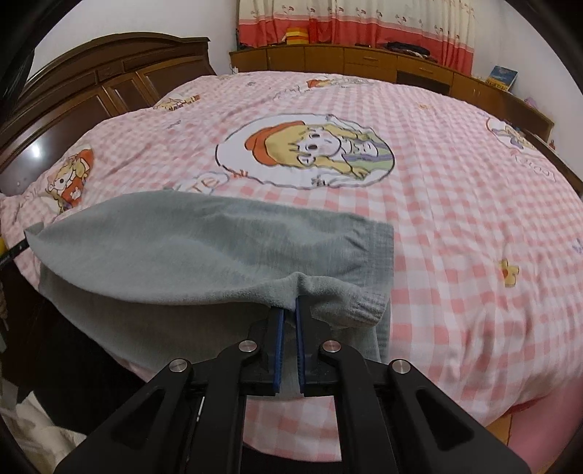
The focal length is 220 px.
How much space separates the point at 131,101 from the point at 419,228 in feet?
4.323

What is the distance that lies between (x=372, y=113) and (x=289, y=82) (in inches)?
21.67

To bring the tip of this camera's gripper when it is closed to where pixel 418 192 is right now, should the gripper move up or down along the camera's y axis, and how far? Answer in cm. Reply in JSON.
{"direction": "up", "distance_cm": 11.0}

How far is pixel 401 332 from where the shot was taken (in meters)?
0.150

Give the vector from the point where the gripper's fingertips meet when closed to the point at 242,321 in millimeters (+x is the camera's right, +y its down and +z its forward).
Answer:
(-34, 14, 13)

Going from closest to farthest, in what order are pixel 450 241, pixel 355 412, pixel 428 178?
1. pixel 355 412
2. pixel 450 241
3. pixel 428 178

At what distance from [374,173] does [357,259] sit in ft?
0.695

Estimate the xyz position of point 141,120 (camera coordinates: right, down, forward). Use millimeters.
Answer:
(-526, -436, 562)

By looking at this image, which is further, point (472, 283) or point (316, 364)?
point (472, 283)

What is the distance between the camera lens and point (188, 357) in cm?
14.4

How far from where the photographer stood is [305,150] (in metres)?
0.355

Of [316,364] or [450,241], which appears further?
[450,241]

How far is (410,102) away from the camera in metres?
0.514

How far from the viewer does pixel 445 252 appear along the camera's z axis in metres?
0.206

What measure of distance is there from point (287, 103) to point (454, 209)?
19.36 inches

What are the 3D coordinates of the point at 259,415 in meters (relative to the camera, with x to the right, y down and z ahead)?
(-0.028, 0.145, 0.150)

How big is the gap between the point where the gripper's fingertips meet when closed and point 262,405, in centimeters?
10.7

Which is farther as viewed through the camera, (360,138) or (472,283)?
(360,138)

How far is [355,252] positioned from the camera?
6.24 inches

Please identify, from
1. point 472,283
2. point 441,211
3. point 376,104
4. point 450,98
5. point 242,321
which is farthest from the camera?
point 450,98

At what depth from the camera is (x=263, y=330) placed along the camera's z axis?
8.8 centimetres

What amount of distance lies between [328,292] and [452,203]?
0.892 feet

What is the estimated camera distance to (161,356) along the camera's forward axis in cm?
14.3

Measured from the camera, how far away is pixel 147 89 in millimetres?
828

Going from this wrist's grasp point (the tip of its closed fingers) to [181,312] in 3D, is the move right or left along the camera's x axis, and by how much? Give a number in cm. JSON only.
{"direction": "left", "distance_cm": 8.3}

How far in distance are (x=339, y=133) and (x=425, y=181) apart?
0.620 ft

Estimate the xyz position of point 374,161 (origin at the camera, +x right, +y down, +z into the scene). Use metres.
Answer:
(0.135, -0.139, 0.336)
